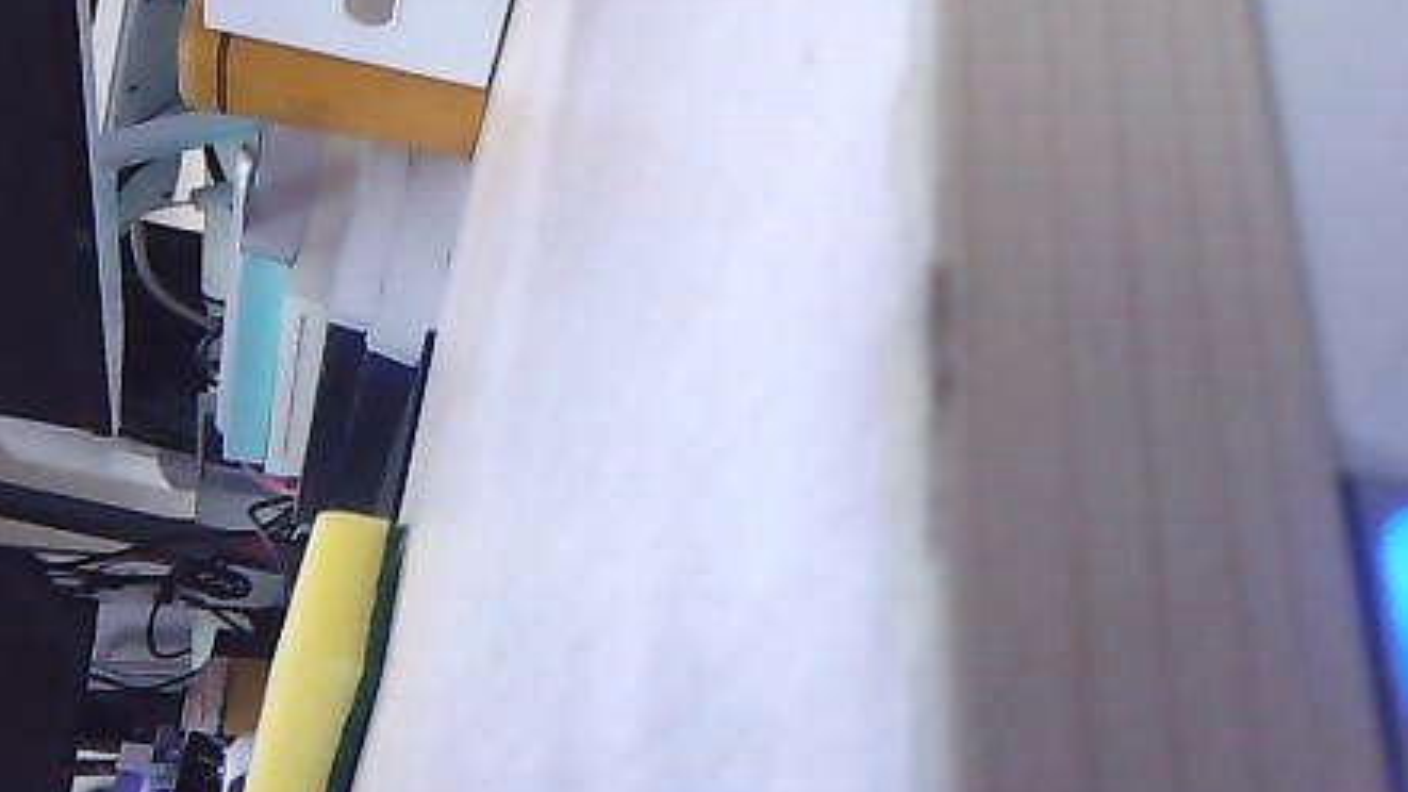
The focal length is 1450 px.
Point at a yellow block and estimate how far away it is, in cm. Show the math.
Pixel: (320, 656)
Opposite edges: (269, 675), (351, 699)
Size in pixels = sqrt((351 - 269)^2 + (699 - 675)^2) = 85 px
Real size: about 2.9 cm
Depth = focal length * real size / size in pixels = 1450 * 2.9 / 85 = 49.5 cm
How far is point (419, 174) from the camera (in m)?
0.74
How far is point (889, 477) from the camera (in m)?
0.07
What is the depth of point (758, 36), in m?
0.13
